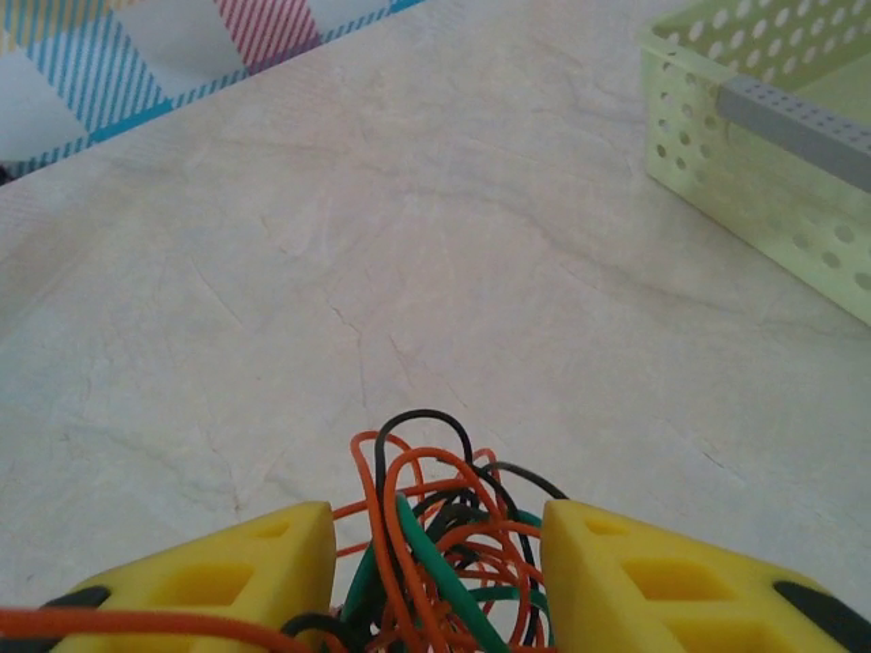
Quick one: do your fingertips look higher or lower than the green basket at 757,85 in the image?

Lower.

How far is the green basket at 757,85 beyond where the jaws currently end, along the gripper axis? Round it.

16 centimetres.

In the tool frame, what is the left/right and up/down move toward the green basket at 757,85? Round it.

Right 12 centimetres, then up 7 centimetres.

